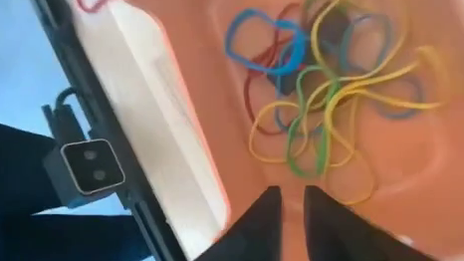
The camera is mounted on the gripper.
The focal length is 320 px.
The sideways correction needed to align the end effector with the orange bin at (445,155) is 4.0 inches to the right.
